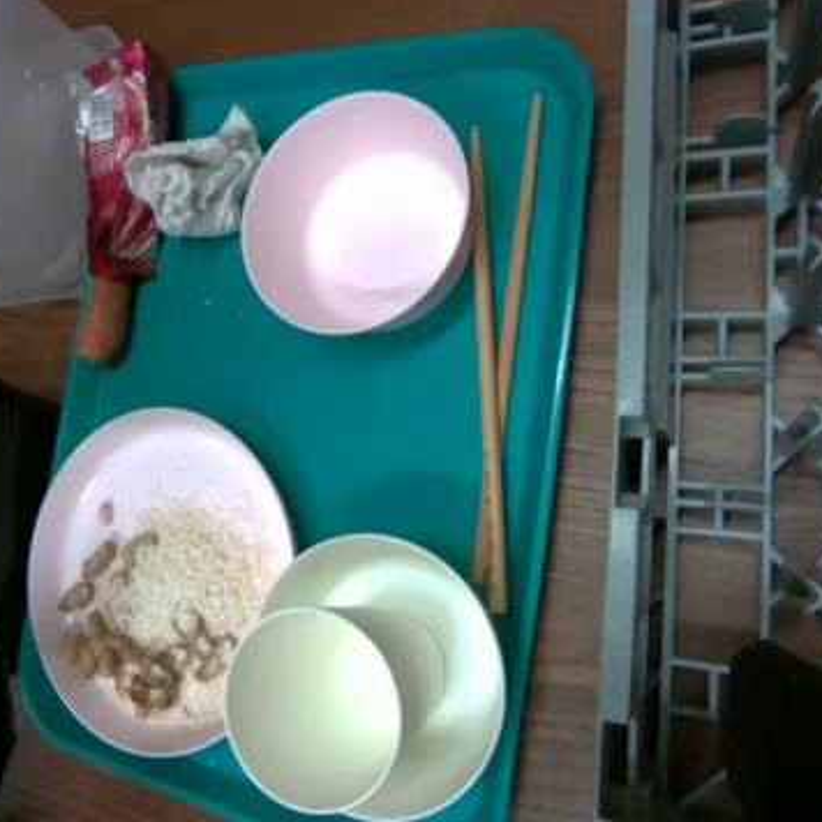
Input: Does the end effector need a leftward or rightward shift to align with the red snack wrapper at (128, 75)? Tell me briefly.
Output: From what I can see, left.
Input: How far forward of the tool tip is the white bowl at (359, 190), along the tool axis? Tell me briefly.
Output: 13.0 inches forward.
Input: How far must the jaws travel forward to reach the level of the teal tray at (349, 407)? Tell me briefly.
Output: 11.2 inches ahead.
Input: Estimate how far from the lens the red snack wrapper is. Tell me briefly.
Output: Around 17.3 inches.
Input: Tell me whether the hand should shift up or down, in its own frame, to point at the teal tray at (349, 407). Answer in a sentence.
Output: In the gripper frame, the vertical direction toward the teal tray at (349, 407) is down.
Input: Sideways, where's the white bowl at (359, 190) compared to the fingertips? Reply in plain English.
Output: Roughly 0.2 inches to the left for the white bowl at (359, 190).
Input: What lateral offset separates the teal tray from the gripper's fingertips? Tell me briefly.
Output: 0.4 inches to the left.
